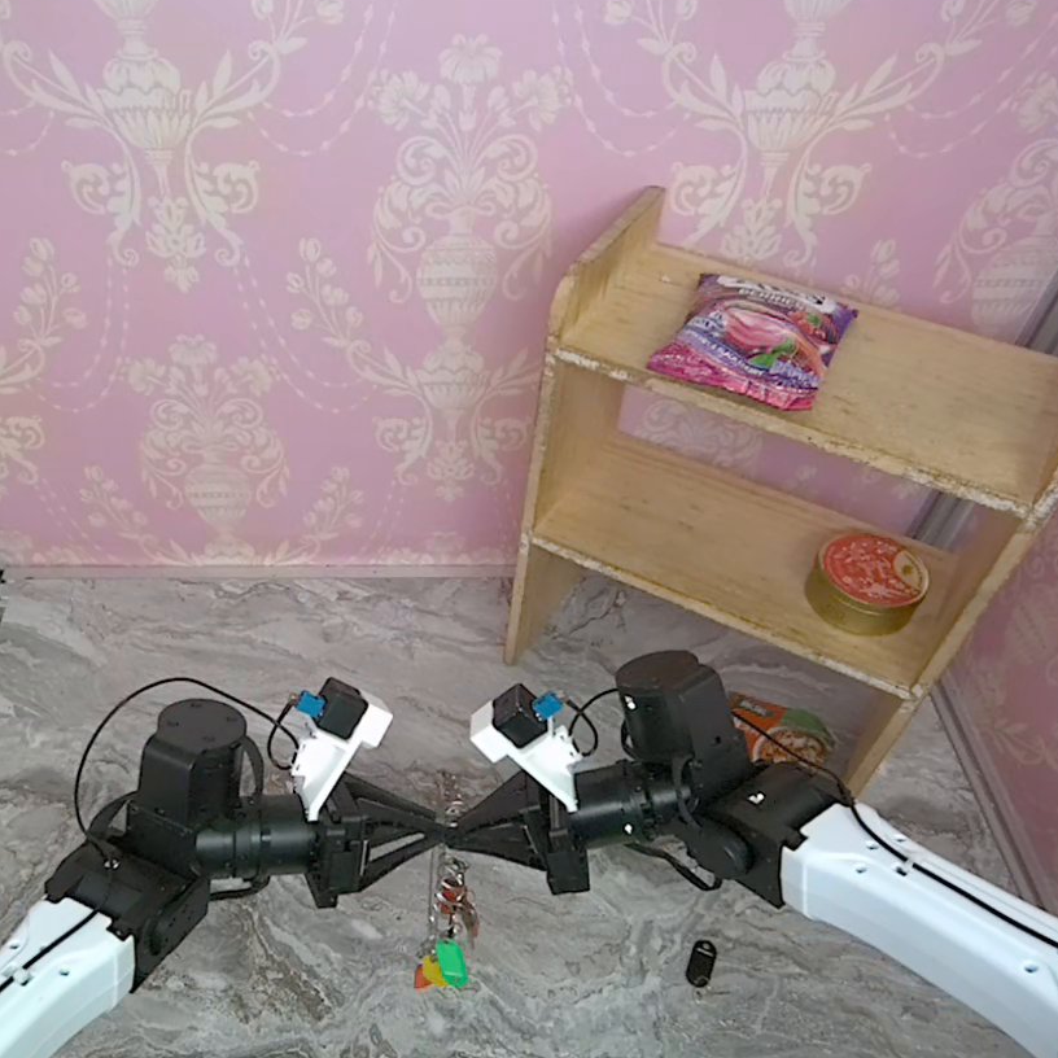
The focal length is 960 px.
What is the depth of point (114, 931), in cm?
55.1
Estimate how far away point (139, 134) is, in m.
0.867
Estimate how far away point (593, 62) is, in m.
0.823
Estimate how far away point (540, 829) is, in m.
0.691
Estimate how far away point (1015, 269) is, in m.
0.959
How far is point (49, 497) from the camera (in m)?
1.193
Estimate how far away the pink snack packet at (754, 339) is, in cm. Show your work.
Edge pixels: (678, 318), (829, 360)
Real span ≈ 12.4 cm
Span in the image = √((829 - 678)² + (360 - 318)²) = 157 px
Depth = focal length × real span / span in the image = 960 × 12.4 / 157 = 75.8 cm
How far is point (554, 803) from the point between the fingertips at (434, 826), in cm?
9.9
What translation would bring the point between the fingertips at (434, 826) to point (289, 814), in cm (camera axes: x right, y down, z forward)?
-10.3, -1.8, -6.0
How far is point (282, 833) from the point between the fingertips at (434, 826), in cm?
12.6
